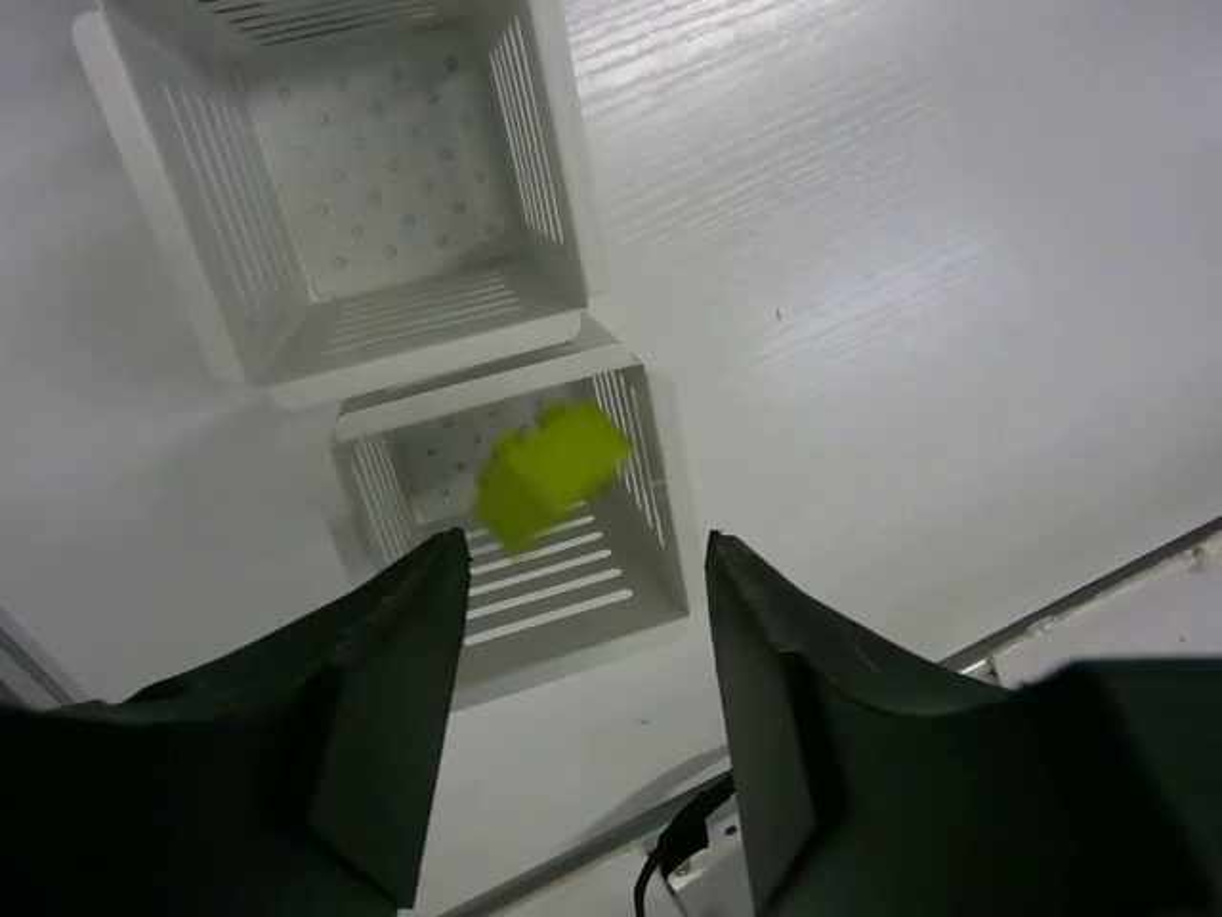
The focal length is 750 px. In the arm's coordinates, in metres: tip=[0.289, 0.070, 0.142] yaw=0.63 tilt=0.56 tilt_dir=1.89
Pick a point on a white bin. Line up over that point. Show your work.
White bin: at (358, 170)
Spot straight below the gripper: (529, 393)
Gap right in the image: about -0.050 m
Gap up in the image: about 0.075 m
Image right, in the arm's axes = (cos(yaw), sin(yaw)) = (cos(0.63), sin(0.63)) = (0.808, 0.589)
Image up, in the arm's axes = (-sin(yaw), cos(yaw)) = (-0.589, 0.808)
Move = gap right * image right + gap up * image up = -0.050 * (0.808, 0.589) + 0.075 * (-0.589, 0.808) = (-0.085, 0.031) m
Goal = tip + move = (0.289, 0.070) + (-0.085, 0.031) = (0.204, 0.101) m
Distance to move = sqrt((-0.085)^2 + 0.031^2) = 0.090 m
Lined up before the move (within 0.02 m)? 0.090 >= 0.02, so no
